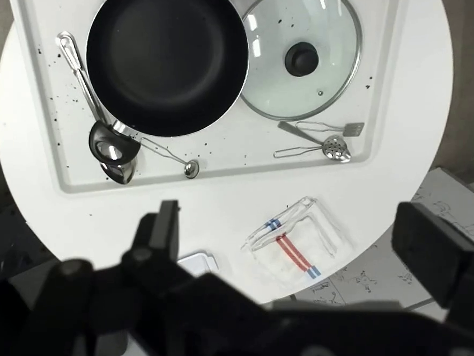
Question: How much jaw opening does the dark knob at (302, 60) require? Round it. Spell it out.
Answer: Six centimetres.

